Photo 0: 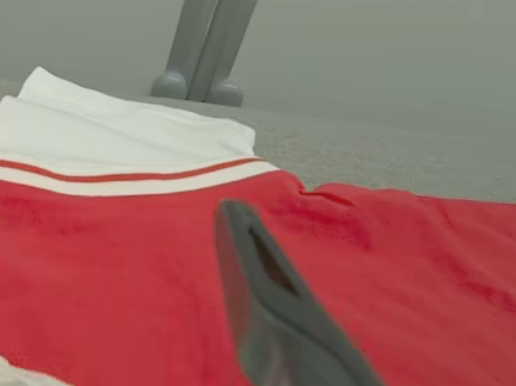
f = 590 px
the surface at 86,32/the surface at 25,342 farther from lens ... the surface at 86,32
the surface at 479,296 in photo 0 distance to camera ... 275 mm
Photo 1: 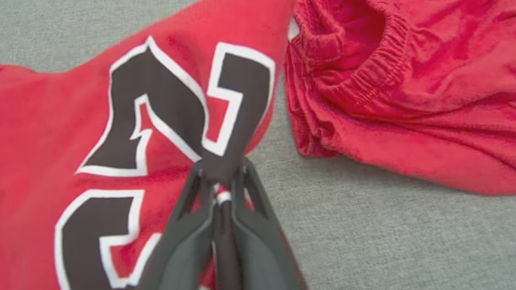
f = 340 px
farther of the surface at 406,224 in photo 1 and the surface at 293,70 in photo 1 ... the surface at 293,70 in photo 1
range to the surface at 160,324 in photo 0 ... 198 mm
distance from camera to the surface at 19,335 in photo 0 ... 173 mm
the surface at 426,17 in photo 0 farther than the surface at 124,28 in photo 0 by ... 96 mm
